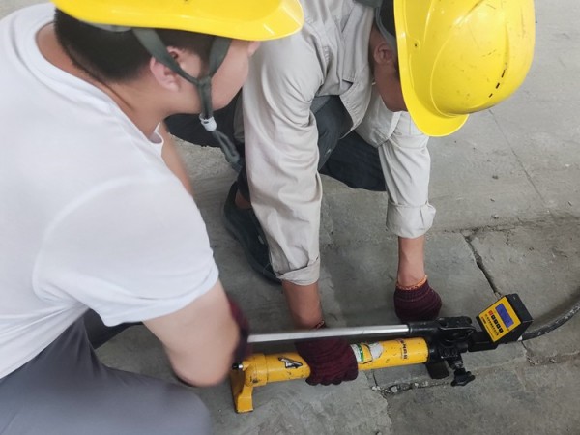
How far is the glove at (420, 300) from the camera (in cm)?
105.2
